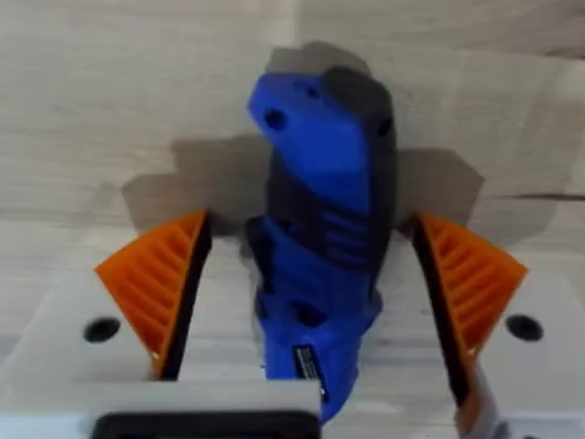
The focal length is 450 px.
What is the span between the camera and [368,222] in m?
0.168

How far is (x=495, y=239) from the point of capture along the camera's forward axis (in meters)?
0.203

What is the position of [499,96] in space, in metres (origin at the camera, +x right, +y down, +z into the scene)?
(0.073, -0.043, 0.155)

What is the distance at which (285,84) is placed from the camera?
154 millimetres

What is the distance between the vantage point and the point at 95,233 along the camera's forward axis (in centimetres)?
20.0

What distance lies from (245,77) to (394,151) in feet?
0.196

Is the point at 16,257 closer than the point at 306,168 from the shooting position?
No

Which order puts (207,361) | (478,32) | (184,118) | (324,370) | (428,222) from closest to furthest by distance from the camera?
1. (478,32)
2. (184,118)
3. (428,222)
4. (324,370)
5. (207,361)

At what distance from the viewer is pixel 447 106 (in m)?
0.157

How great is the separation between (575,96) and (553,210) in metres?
0.056

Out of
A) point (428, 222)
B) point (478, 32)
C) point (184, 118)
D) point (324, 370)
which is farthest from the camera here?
point (324, 370)

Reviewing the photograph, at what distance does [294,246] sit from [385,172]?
46 mm

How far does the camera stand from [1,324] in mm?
248

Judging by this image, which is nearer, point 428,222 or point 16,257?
point 428,222

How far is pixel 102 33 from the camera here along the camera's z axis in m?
0.140

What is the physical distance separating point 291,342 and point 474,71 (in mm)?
133

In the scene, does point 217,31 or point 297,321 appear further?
point 297,321

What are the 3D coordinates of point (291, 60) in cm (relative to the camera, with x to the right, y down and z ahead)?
(0.0, -5.2, 14.6)

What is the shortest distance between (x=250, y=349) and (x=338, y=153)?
156mm

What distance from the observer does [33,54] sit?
0.475ft

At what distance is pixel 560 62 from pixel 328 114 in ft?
0.260

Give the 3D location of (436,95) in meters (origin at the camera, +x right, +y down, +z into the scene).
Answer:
(0.051, -0.043, 0.154)

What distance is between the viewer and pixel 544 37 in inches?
5.53
